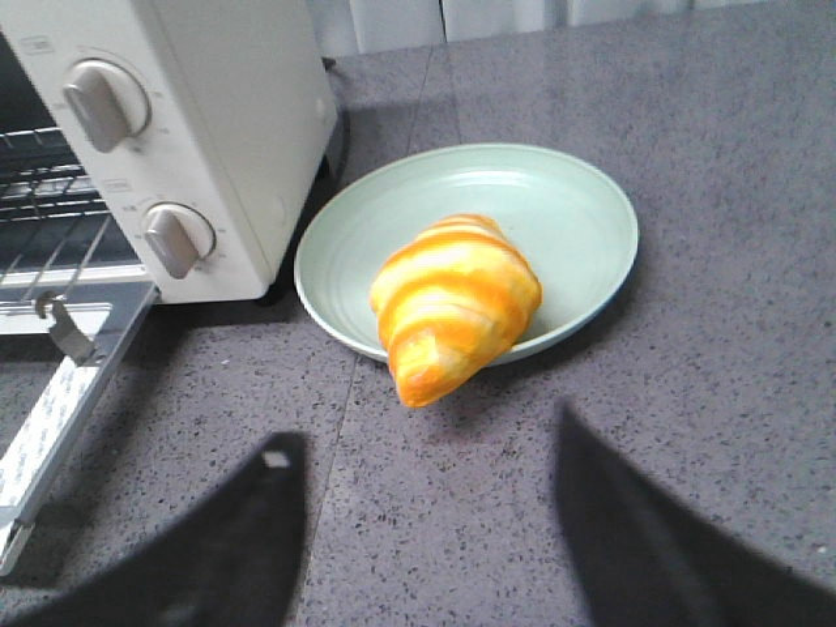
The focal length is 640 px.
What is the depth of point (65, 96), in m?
0.264
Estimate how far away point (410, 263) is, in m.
0.301
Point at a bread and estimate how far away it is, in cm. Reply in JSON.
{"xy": [457, 294], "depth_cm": 28.2}
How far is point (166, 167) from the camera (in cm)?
30.3
